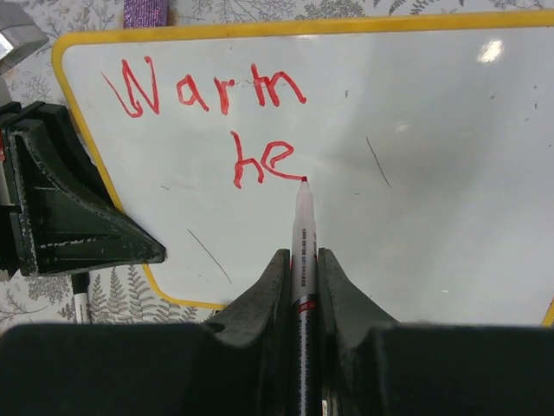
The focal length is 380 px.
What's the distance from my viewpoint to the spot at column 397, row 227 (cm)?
22.1 cm from the camera.
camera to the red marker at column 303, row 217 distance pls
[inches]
Its depth is about 5.6 in.
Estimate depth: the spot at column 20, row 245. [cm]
About 24.3 cm.
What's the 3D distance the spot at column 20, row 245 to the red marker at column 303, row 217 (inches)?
~7.8 in
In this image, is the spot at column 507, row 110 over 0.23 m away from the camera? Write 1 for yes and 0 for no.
0
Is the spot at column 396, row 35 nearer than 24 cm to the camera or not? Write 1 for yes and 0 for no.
1
